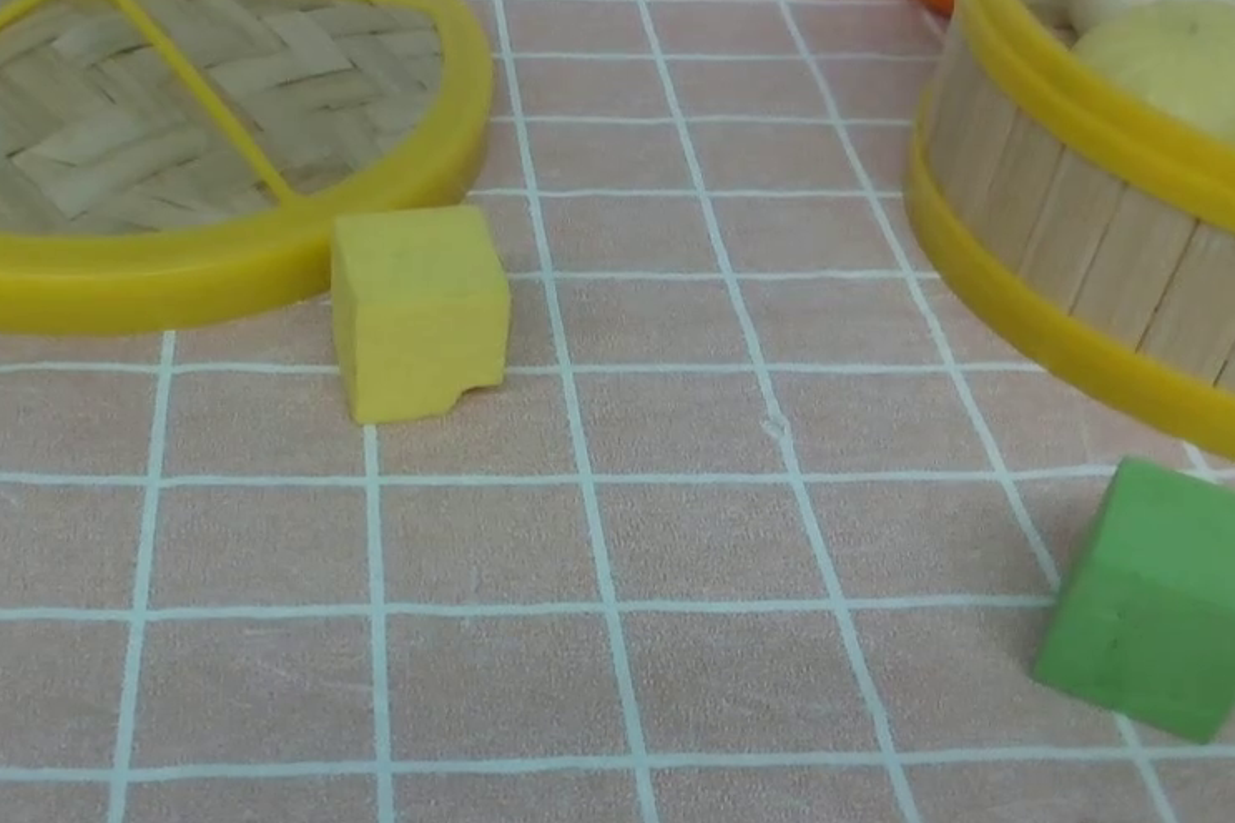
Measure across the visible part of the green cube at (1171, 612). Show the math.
Actual size: about 5.1 cm
Edge pixels: (1132, 717), (1219, 486)
Size in pixels = sqrt((1219 - 1132)^2 + (717 - 486)^2) = 247 px
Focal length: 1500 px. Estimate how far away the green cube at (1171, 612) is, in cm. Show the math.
Distance from the camera = focal length * actual size / size in pixels = 1500 * 5.1 / 247 = 31.0 cm
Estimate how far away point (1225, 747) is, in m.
0.309
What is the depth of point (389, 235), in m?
0.355
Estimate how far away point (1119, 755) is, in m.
0.305
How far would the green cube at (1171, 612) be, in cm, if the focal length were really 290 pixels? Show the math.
Distance from the camera = focal length * actual size / size in pixels = 290 * 5.1 / 247 = 6.0 cm
